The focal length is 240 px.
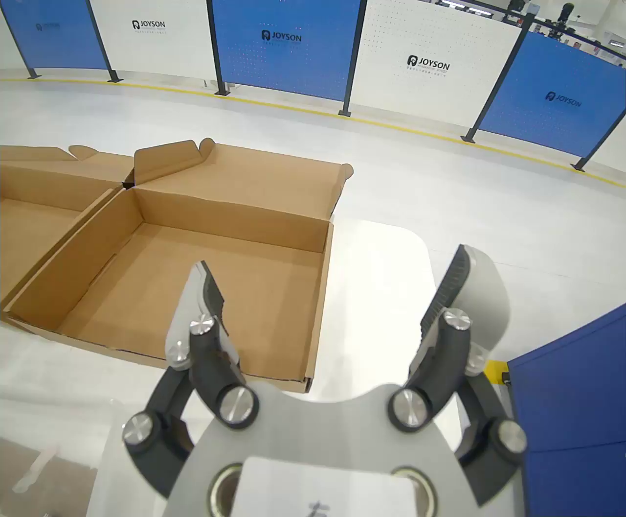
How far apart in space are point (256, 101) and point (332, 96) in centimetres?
89.1

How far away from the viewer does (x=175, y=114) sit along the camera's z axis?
222.3 cm

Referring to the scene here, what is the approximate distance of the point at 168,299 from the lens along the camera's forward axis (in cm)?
29.7

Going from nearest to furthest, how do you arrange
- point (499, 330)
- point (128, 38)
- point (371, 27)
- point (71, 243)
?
point (499, 330) < point (71, 243) < point (371, 27) < point (128, 38)

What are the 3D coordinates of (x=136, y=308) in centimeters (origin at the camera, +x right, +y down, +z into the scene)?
(-23.5, 7.6, 28.2)

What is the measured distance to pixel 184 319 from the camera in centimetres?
8.8

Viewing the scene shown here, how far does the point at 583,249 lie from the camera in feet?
5.538

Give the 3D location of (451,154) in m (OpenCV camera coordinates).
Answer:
(1.329, -0.966, 2.421)

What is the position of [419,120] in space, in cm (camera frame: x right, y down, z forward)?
(111.2, -146.7, 268.0)

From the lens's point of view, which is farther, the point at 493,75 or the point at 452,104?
the point at 452,104

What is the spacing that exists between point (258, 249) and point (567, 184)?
11.196ft

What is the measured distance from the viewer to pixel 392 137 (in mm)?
2497

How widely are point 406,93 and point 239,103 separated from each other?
1819 mm

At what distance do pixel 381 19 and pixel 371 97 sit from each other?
2.175 ft

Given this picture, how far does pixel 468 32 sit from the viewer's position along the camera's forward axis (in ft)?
6.372

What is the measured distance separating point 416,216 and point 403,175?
1.718 feet

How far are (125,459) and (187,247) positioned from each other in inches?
10.15

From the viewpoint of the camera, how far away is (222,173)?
42.9 centimetres

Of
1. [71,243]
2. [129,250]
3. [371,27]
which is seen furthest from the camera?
[371,27]

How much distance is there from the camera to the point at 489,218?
69.97 inches

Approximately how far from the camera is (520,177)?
7.570 feet

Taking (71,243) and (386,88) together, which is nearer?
(71,243)

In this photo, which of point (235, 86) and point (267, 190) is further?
point (235, 86)
